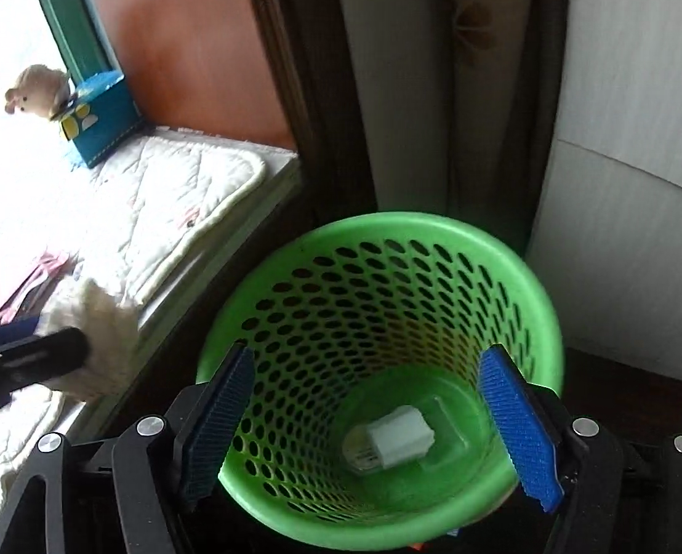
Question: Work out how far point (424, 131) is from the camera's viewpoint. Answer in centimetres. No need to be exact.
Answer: 55 cm.

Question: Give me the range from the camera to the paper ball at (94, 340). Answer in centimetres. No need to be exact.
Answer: 14 cm.

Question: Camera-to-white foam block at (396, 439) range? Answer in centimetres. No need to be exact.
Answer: 38 cm.

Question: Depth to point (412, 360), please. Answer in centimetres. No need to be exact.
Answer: 46 cm.

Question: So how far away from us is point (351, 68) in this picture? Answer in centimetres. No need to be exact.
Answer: 32 cm.

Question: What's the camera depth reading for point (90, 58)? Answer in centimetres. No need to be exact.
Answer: 64 cm.

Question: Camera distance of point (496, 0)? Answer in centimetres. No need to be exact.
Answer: 36 cm.

